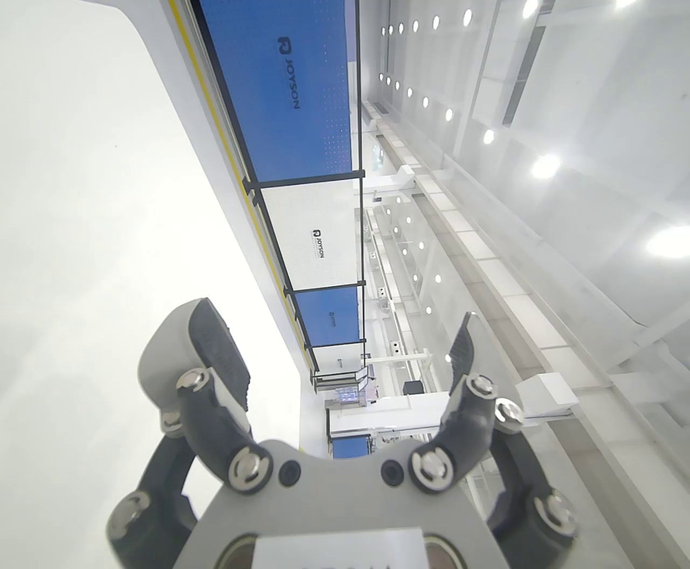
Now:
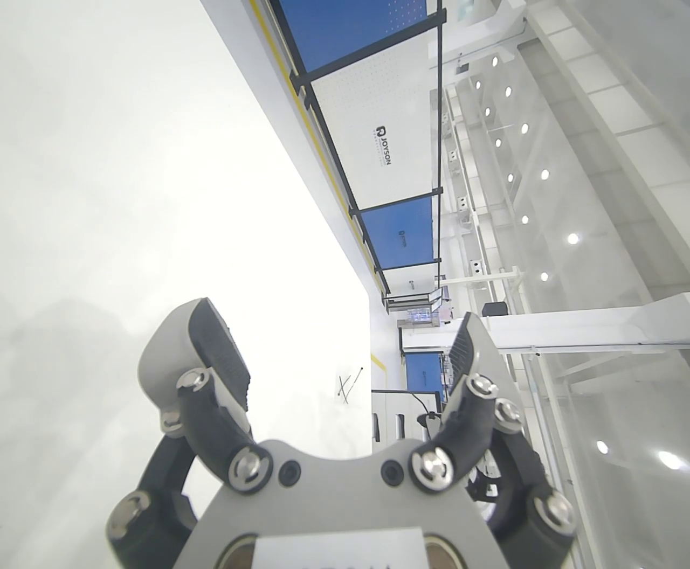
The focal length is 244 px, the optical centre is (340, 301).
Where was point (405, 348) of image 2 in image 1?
[332, 432]
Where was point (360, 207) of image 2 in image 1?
[294, 288]
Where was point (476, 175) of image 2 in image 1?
[391, 272]
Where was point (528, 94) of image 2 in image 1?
[421, 224]
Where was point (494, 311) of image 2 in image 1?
[412, 390]
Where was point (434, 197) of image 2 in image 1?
[359, 287]
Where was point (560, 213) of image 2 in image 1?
[452, 307]
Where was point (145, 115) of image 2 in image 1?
[153, 237]
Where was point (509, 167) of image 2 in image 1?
[414, 270]
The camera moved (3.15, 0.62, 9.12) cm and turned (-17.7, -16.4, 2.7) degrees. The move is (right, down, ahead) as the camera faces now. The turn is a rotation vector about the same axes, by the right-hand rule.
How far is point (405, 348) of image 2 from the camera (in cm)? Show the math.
Match in image 1: (332, 432)
Lens distortion: small
Corrected for the turn = (332, 432) rotated by (17.7, 16.4, -2.7) degrees = (405, 347)
Disparity in y = 347 - 348 = -1 px, too small to triangulate
Estimated depth ~ 386.3 cm
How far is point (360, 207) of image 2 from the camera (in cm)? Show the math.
Match in image 1: (294, 288)
Lens distortion: small
Corrected for the turn = (294, 288) rotated by (17.7, 16.4, -2.7) degrees = (362, 209)
Disparity in x = 362 - 360 = 2 px, too small to triangulate
Estimated depth ~ 268.9 cm
